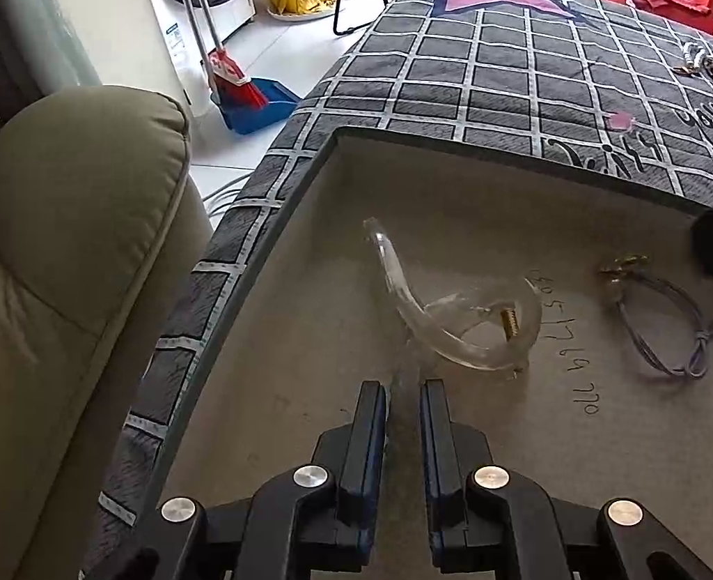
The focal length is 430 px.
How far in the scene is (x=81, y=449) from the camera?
0.352m

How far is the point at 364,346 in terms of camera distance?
0.513 ft

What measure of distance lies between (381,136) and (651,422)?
0.157m

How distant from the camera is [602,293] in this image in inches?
6.06

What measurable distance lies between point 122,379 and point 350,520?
1.297 ft

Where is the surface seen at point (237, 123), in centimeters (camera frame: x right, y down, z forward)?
(-34.5, -46.4, 111.8)

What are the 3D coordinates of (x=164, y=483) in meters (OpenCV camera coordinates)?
(-0.059, 0.058, 0.112)

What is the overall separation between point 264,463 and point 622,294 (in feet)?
0.498

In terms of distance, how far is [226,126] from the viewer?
1151mm

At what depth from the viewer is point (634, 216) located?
148 mm

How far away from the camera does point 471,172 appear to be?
16.6cm

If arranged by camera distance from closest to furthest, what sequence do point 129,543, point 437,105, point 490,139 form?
1. point 129,543
2. point 490,139
3. point 437,105

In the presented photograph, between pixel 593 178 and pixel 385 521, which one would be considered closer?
pixel 385 521

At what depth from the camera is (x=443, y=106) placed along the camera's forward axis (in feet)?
0.773

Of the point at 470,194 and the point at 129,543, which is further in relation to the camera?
the point at 470,194

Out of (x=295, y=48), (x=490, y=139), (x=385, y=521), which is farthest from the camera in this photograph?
(x=295, y=48)

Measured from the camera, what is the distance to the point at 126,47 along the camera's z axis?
2.466ft

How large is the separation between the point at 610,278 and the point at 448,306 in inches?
3.07

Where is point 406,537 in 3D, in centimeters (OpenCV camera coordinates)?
(1.4, 7.8, 11.9)

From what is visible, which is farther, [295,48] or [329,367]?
[295,48]

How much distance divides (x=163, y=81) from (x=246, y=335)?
1.060 m

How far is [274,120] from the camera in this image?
1.143m

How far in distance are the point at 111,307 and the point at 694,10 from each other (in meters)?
1.833
